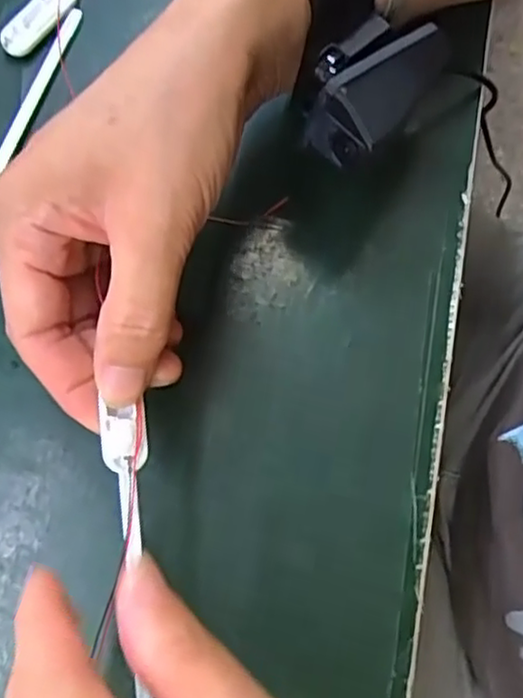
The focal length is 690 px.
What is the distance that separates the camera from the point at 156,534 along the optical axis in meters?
0.25

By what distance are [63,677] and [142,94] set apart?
156 mm

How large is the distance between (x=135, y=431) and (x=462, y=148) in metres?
0.19

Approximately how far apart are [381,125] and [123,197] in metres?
0.10

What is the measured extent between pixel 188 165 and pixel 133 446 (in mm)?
92

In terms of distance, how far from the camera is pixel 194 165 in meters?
0.20

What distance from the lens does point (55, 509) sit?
0.26 m

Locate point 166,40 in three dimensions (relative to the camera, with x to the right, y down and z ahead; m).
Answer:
(-0.028, -0.092, 0.204)

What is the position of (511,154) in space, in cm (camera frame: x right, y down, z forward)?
(42.1, -32.8, 115.8)

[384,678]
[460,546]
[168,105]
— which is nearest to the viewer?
[168,105]

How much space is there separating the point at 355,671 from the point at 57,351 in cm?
15.5

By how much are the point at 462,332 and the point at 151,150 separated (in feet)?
1.04

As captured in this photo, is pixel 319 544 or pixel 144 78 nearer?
pixel 144 78

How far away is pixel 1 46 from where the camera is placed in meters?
0.30

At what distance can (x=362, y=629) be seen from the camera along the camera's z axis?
25.2 cm

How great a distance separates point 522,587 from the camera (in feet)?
1.12

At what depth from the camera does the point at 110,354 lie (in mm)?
214

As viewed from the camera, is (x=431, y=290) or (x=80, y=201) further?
(x=431, y=290)

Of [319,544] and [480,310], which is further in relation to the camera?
[480,310]

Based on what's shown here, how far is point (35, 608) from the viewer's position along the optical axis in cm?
17.8

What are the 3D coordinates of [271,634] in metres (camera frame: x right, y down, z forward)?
(0.004, 0.103, 0.251)

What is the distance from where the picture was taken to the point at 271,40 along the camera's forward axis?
0.731 feet

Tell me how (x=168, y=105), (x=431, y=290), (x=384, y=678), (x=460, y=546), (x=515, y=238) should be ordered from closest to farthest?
(x=168, y=105) < (x=384, y=678) < (x=431, y=290) < (x=460, y=546) < (x=515, y=238)
